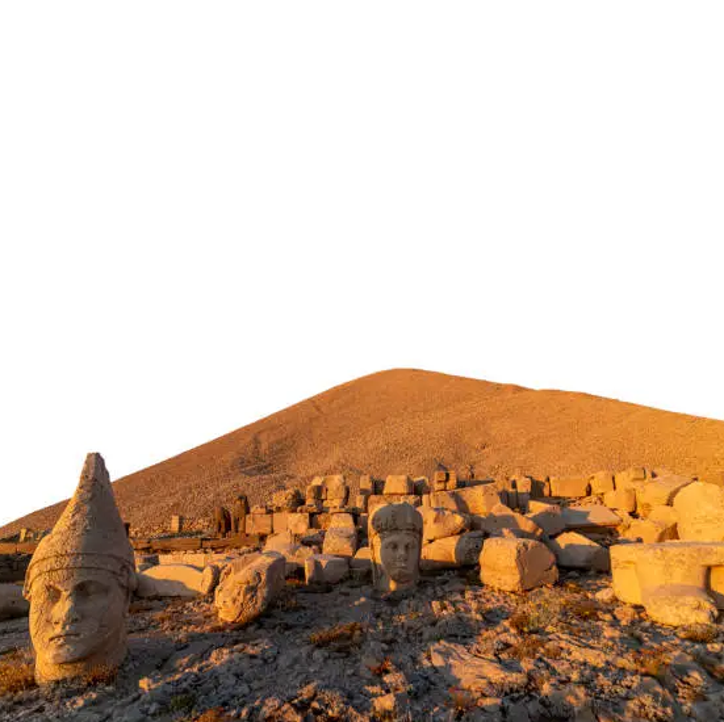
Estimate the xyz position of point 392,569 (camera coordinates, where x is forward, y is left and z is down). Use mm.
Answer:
(8885, -457, 3151)

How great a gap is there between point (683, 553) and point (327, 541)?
621 cm

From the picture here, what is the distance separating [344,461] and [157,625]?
1170 inches

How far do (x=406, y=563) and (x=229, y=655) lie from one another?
10.5 feet

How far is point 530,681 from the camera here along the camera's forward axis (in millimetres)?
5356

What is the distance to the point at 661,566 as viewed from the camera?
7.45 m

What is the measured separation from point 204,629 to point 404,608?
2.69 meters

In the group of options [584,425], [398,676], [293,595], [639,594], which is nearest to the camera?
[398,676]

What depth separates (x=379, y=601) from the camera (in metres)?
8.68

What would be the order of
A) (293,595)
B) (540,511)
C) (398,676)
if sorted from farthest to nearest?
(540,511), (293,595), (398,676)

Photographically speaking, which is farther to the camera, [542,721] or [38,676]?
[38,676]

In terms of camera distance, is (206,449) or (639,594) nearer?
(639,594)

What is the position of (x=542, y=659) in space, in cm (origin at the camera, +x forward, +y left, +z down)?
(590, -180, 300)

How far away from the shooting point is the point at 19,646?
8279mm

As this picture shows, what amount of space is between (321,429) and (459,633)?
42821 mm

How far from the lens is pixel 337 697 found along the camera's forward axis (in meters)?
5.24

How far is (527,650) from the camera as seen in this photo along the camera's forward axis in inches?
239

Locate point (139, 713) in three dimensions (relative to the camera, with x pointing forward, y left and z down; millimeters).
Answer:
(5210, 1936, 3087)

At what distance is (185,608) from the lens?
9.56 meters

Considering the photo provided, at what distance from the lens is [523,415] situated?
42.3 metres

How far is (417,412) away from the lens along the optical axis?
5096cm

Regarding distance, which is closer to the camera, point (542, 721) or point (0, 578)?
point (542, 721)

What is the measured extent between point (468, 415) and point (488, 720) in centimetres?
3999
